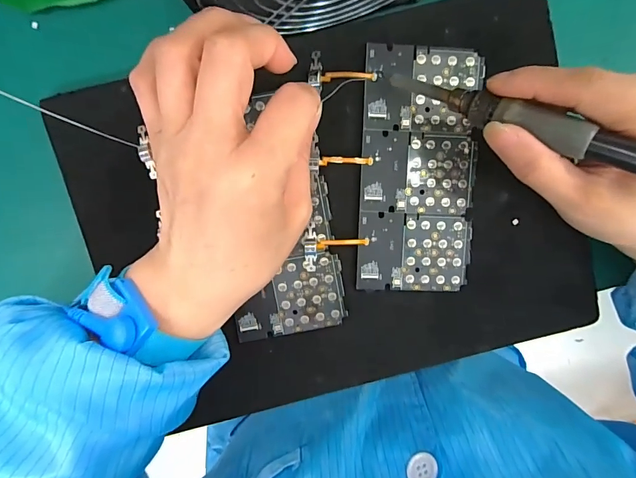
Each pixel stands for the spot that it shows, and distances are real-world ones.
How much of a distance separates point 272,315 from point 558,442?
0.196m

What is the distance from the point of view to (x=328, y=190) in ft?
0.855

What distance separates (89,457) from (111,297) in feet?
0.247

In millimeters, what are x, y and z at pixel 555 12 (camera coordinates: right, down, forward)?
(334, -319, 498)

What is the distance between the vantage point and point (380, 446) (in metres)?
0.256

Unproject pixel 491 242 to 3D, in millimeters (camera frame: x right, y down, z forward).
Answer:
(127, 2, 268)

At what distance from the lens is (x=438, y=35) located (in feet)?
0.814

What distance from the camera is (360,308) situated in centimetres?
27.7

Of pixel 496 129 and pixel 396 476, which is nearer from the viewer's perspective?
pixel 496 129

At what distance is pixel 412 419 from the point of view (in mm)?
268

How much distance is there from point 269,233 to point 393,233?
11.8cm

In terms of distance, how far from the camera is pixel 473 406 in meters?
0.259

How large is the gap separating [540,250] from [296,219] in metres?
0.194

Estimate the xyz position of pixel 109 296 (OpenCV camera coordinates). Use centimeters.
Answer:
(-10.0, 2.7, 18.7)

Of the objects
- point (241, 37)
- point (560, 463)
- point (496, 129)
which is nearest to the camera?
point (241, 37)

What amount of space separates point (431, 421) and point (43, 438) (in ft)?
0.723

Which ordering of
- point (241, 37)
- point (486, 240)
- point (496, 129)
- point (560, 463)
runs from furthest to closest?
1. point (486, 240)
2. point (560, 463)
3. point (496, 129)
4. point (241, 37)

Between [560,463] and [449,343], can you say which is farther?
[449,343]

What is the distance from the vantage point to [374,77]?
9.64 inches

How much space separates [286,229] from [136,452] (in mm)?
142

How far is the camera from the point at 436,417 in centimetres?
26.0

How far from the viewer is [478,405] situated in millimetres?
259

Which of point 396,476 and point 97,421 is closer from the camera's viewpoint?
point 97,421
